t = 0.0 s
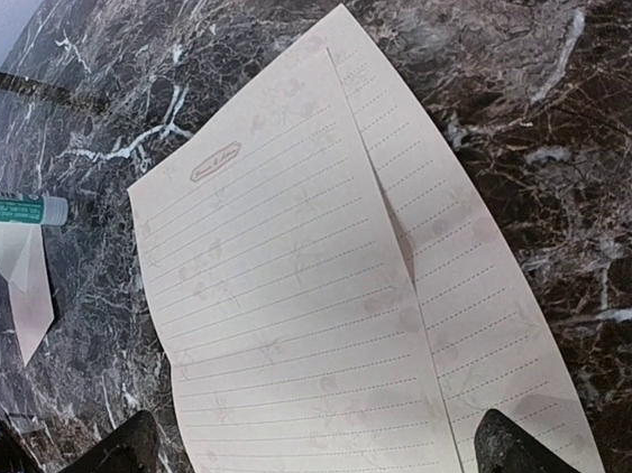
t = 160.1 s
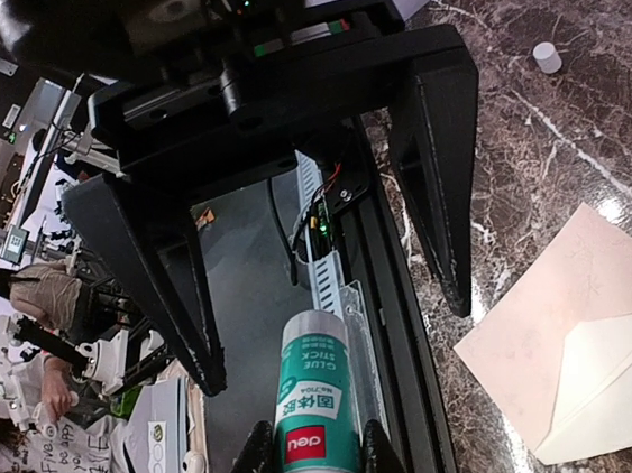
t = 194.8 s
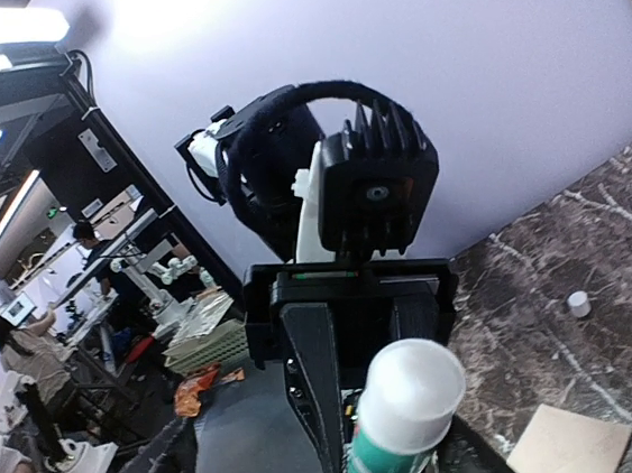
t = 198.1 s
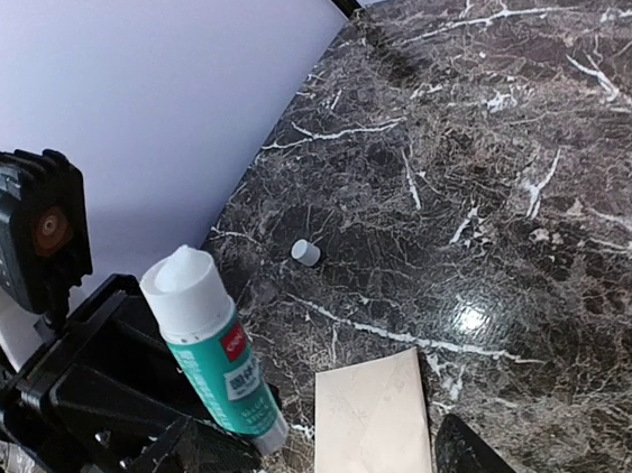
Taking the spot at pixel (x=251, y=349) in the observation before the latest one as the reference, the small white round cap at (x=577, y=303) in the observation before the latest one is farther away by 19 cm.
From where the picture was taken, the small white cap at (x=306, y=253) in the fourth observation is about 41 cm away.
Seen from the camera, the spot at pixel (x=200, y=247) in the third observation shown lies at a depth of 73 cm.
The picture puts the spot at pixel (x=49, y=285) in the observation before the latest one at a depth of 312 cm.
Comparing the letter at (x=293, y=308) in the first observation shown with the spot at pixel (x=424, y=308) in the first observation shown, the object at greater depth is the letter at (x=293, y=308) in the first observation shown.
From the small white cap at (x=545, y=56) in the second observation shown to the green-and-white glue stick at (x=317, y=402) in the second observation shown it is 36 cm.
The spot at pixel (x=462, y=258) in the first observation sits 12 cm from the camera.
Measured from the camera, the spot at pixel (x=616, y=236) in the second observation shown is 22 cm away.
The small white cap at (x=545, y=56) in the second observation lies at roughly 29 cm from the camera.
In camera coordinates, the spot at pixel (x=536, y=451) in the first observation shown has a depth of 7 cm.
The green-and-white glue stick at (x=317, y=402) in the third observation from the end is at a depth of 9 cm.
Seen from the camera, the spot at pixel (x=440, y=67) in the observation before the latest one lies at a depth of 57 cm.
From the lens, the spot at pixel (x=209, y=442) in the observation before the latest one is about 63 cm away.
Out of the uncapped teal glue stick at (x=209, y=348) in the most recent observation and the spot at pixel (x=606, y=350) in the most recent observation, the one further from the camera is the spot at pixel (x=606, y=350) in the most recent observation.
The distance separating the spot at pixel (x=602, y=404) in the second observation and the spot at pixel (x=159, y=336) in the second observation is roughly 77 cm.
